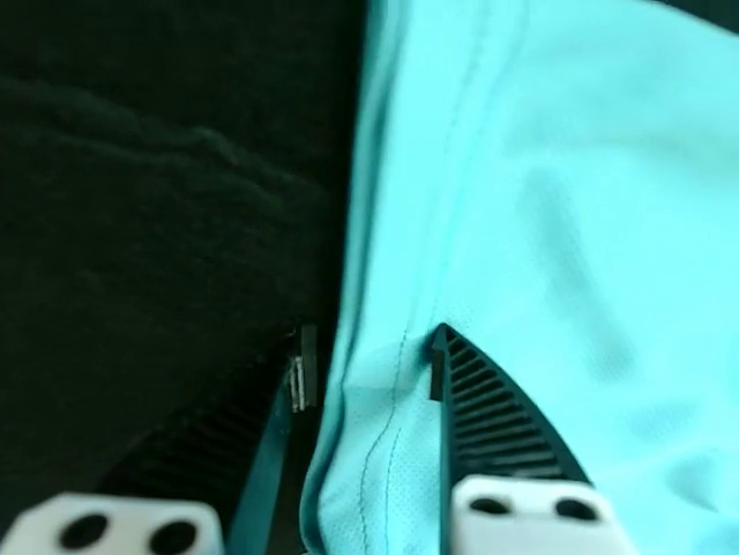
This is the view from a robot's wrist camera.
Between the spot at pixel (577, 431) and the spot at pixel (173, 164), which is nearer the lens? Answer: The spot at pixel (173, 164).
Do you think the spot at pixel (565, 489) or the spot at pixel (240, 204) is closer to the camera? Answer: The spot at pixel (565, 489).
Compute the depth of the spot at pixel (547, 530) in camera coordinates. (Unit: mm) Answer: About 73 millimetres.
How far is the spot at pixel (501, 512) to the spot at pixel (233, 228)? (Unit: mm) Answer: About 90 millimetres.
